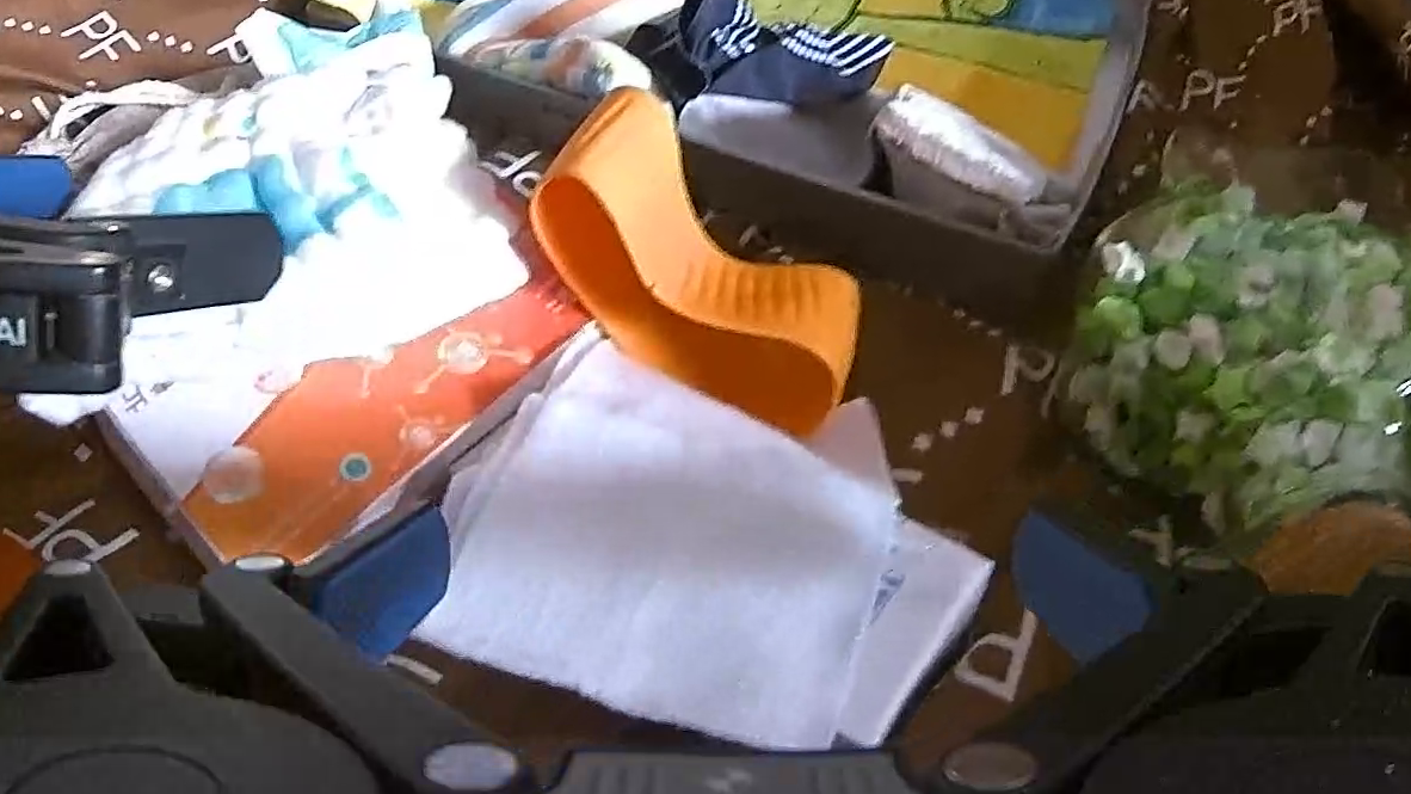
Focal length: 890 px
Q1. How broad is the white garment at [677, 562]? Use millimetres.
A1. 87

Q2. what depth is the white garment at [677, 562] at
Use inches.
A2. 6.6

